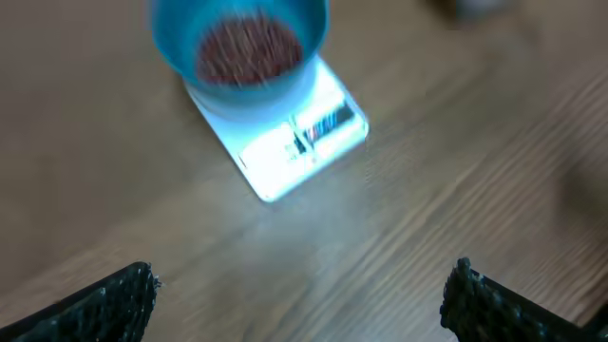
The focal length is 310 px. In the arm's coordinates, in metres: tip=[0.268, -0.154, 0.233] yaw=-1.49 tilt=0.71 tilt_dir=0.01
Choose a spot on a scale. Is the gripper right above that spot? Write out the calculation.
Scale: pixel (299, 142)
Spot straight below the gripper: (290, 259)
Gap right in the image ≈ 0.008 m
Gap up in the image ≈ 0.126 m
Image right, in the arm's axes = (cos(yaw), sin(yaw)) = (cos(-1.49), sin(-1.49)) = (0.081, -0.997)
Image up, in the arm's axes = (-sin(yaw), cos(yaw)) = (0.997, 0.081)
Move = gap right × image right + gap up × image up = 0.008 × (0.081, -0.997) + 0.126 × (0.997, 0.081) = (0.126, 0.002) m
Goal = tip + move = (0.268, -0.154) + (0.126, 0.002) = (0.394, -0.152) m
Length of the move = √(0.126² + 0.002²) = 0.126 m
Lined up (within 0.02 m)? 0.126 ≥ 0.02, so no
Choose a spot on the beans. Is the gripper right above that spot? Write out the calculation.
Beans: pixel (249, 49)
Spot straight below the gripper: (290, 259)
Gap right in the image ≈ -0.048 m
Gap up in the image ≈ 0.215 m
Image right, in the arm's axes = (cos(yaw), sin(yaw)) = (cos(-1.49), sin(-1.49)) = (0.081, -0.997)
Image up, in the arm's axes = (-sin(yaw), cos(yaw)) = (0.997, 0.081)
Move = gap right × image right + gap up × image up = -0.048 × (0.081, -0.997) + 0.215 × (0.997, 0.081) = (0.210, 0.065) m
Goal = tip + move = (0.268, -0.154) + (0.210, 0.065) = (0.478, -0.089) m
Length of the move = √(0.210² + 0.065²) = 0.220 m
Lined up (within 0.02 m)? 0.220 ≥ 0.02, so no
